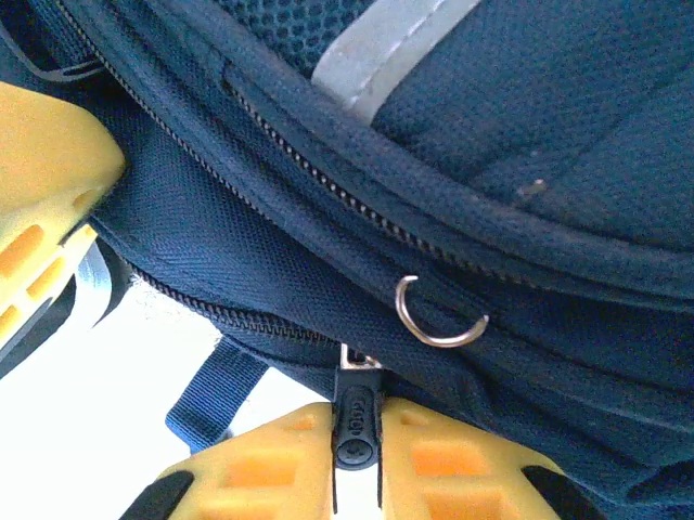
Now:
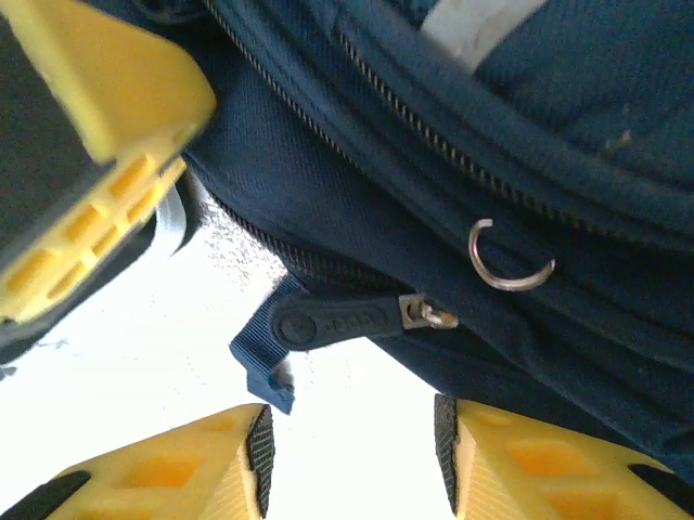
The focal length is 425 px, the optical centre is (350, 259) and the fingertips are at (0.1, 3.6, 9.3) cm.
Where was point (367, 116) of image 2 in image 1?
[278, 171]
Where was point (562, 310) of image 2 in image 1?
[503, 364]
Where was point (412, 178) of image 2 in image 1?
[330, 234]
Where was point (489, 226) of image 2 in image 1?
[415, 283]
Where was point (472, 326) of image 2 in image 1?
[415, 382]
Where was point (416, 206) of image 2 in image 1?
[339, 263]
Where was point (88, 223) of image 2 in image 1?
out of view
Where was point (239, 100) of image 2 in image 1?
[150, 158]
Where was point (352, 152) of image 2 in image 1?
[268, 209]
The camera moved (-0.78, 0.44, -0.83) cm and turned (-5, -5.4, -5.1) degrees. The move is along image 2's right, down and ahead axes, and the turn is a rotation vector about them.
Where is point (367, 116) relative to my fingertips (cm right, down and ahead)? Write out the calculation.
Match in image 1: (278, 171)
Lens distortion: small
Without the rotation = (278, 171) rotated by (5, 5.4, 5.1) degrees = (327, 128)
Shift in x = 327 - 367 = -40 px
Pixels from centre = 327 - 350 = -23 px
Depth = (focal length · move right - pixels from centre · move ahead) / shift = (425 · (-0.78) - (-23) · (-0.83)) / (-40) = (-331.5 - 19.09) / (-40) = -350.59 / (-40) = 8.8 cm
Right of the camera = (x - centre x) · depth / focal length = (367 - 350) · 8.8 / 425 = 0.4 cm
Down from the camera = (y - centre y) · depth / focal length = (116 - 259) · 8.8 / 425 = -3.0 cm
From the fingertips = (right, down, depth) - fingertips = (0.4, -3.0, 8.8) - (0.1, 3.6, 9.3) = (0.3, -6.6, -0.5) cm
Is that point where the fingertips would close? no
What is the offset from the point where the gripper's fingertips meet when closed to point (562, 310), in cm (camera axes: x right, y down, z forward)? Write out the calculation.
Match in image 1: (503, 364)
Lens distortion: small
Without the rotation = (503, 364) rotated by (5, 5.4, 5.1) degrees = (538, 344)
Shift in y = 344 - 310 = 34 px
Pixels from centre = 344 - 259 = 85 px
Depth = (focal length · move down - pixels from centre · move ahead) / shift = (425 · 0.44 - 85 · (-0.83)) / 34 = (187 - (-70.55)) / 34 = 257.55 / 34 = 7.6 cm
Right of the camera = (x - centre x) · depth / focal length = (562 - 350) · 7.6 / 425 = 3.8 cm
Down from the camera = (y - centre y) · depth / focal length = (310 - 259) · 7.6 / 425 = 0.9 cm
From the fingertips = (right, down, depth) - fingertips = (3.8, 0.9, 7.6) - (0.1, 3.6, 9.3) = (3.7, -2.7, -1.7) cm
Is that point where the fingertips would close? no
